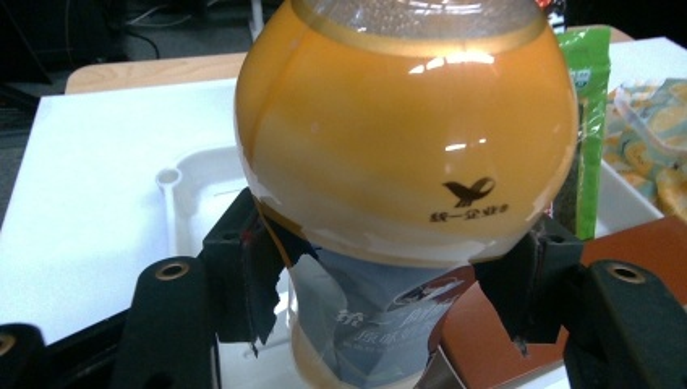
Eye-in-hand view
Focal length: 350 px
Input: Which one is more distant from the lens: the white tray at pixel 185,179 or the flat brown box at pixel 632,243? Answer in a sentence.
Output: As for the white tray at pixel 185,179 and the flat brown box at pixel 632,243, the farther away is the white tray.
